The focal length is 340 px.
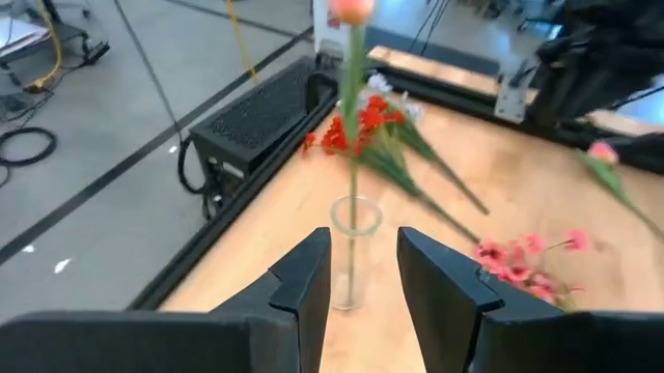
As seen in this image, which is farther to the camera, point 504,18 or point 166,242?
point 504,18

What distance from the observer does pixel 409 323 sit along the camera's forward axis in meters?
0.376

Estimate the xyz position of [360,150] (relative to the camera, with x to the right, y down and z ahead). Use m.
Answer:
(0.042, -0.065, 0.550)

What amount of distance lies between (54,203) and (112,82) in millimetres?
1047

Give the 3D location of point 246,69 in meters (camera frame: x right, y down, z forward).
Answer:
(-0.643, -0.875, 2.432)

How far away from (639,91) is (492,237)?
0.228 meters

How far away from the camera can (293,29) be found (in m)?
2.964

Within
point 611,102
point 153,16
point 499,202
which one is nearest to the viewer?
point 611,102

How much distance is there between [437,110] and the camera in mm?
667

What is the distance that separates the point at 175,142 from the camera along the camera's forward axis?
6.048 feet

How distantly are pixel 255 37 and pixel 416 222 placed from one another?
2.807 m

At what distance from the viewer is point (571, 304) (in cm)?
39.5

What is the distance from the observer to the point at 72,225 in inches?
56.97

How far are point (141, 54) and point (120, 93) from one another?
20.79 inches

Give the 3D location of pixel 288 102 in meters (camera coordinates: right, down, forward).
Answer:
(-0.150, -0.287, 1.093)

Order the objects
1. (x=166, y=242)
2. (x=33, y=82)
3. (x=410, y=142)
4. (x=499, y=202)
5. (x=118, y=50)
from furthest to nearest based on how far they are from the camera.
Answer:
(x=118, y=50) > (x=33, y=82) > (x=166, y=242) > (x=410, y=142) > (x=499, y=202)

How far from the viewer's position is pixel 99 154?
1.745m

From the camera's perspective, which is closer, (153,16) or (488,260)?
(488,260)

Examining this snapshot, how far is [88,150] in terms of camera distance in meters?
1.763

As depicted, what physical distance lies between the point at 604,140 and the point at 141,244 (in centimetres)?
156.2

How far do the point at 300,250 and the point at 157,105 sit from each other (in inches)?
91.64

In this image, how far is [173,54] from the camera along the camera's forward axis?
2.500 metres

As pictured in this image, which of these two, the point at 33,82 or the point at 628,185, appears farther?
the point at 33,82
